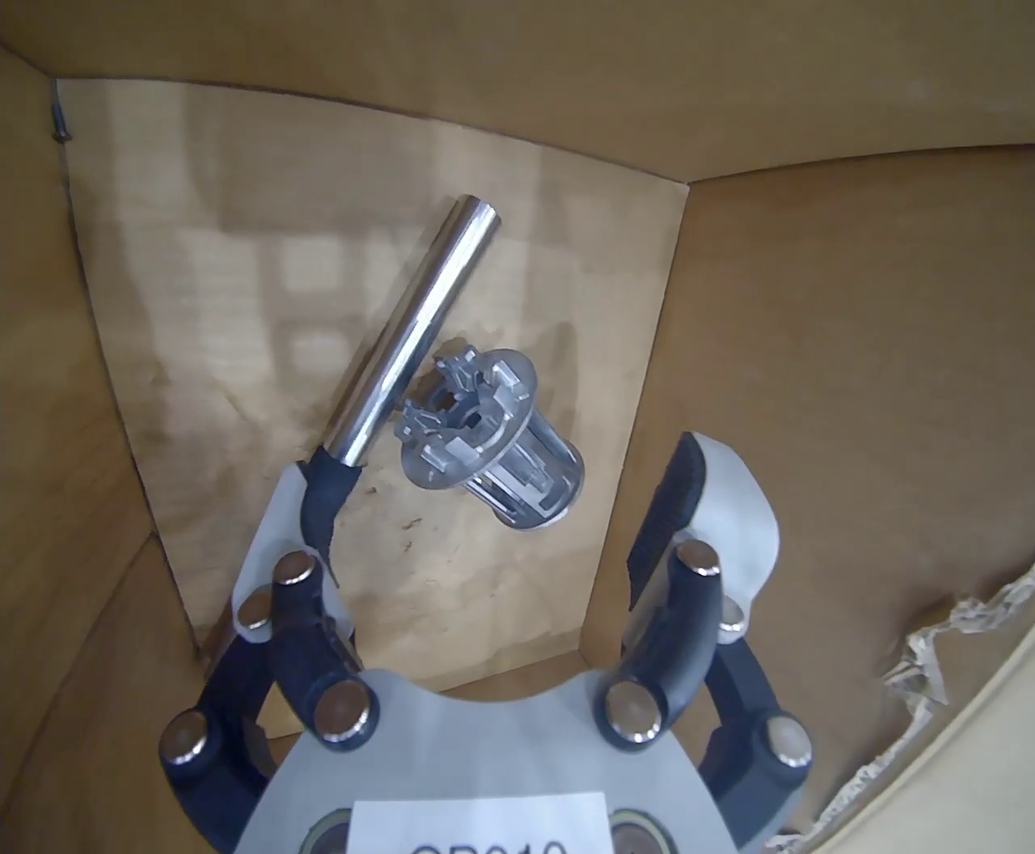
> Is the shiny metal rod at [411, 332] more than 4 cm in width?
No.
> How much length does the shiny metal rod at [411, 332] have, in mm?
Roughly 106 mm.
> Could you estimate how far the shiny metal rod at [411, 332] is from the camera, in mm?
Its depth is about 138 mm.
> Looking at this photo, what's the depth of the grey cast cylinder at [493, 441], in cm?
Roughly 13.1 cm.
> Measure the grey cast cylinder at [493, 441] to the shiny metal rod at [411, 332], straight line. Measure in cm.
Roughly 4.9 cm in a straight line.
